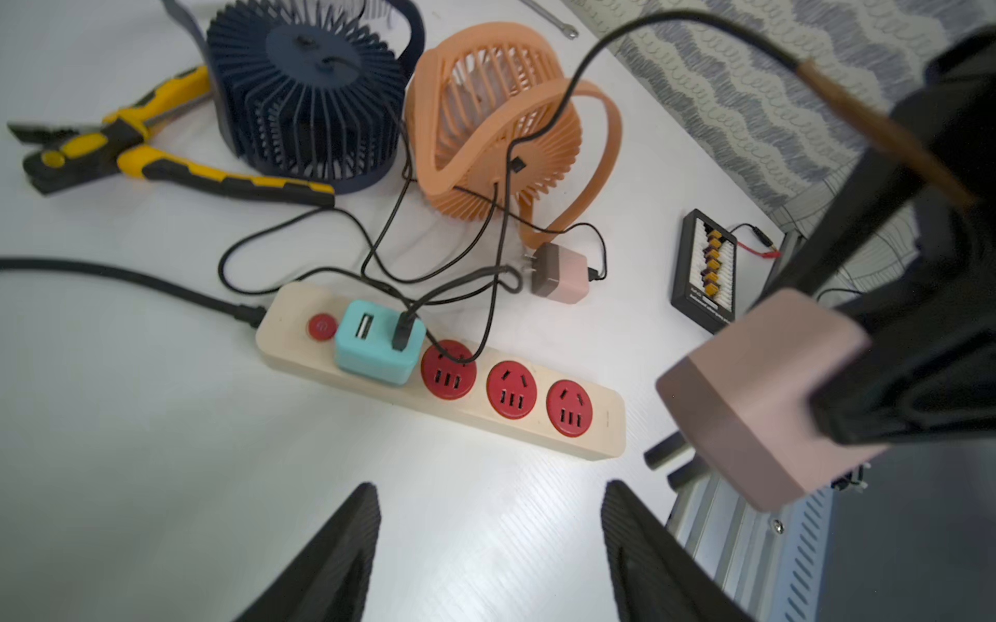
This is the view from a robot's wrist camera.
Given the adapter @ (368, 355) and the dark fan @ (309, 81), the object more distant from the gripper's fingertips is the dark fan.
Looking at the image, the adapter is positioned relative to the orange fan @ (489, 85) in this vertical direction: down.
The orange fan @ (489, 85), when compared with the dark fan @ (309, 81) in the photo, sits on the right.
